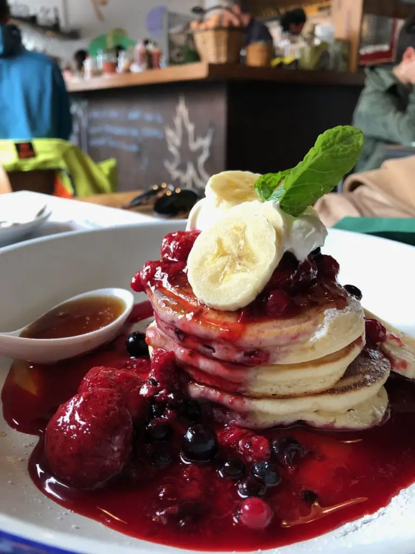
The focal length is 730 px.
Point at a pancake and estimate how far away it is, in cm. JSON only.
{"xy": [259, 374], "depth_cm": 29.9}
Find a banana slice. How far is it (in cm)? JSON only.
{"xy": [234, 261], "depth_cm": 30.0}
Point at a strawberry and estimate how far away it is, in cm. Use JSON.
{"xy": [89, 438], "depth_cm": 26.6}
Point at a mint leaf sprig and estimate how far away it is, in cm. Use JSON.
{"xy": [313, 170], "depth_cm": 30.4}
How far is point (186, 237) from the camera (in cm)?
33.4
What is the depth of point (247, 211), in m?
0.31
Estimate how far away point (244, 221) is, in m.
0.31
